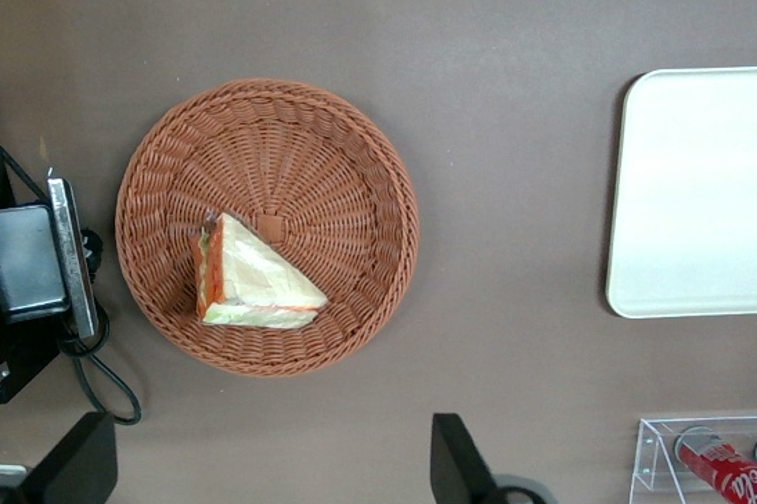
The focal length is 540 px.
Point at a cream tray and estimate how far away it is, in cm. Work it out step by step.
Position in the image: (688, 200)
Endpoints: (680, 69), (680, 316)
Size in the image = 316 − 69 = 247 px
Real size ≈ 26.6 cm
Depth = focal length × real size / size in the image = 540 × 26.6 / 247 = 58.2 cm
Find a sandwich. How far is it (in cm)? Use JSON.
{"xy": [252, 277], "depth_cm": 48.8}
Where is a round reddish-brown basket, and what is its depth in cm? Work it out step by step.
Position in the image: (328, 158)
Endpoints: (115, 227), (418, 227)
Size in the image = 418 − 115 = 303 px
Real size ≈ 29.1 cm
Depth = focal length × real size / size in the image = 540 × 29.1 / 303 = 51.9 cm
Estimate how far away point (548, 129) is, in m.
0.556
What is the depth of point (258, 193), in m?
0.544
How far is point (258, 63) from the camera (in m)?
0.534
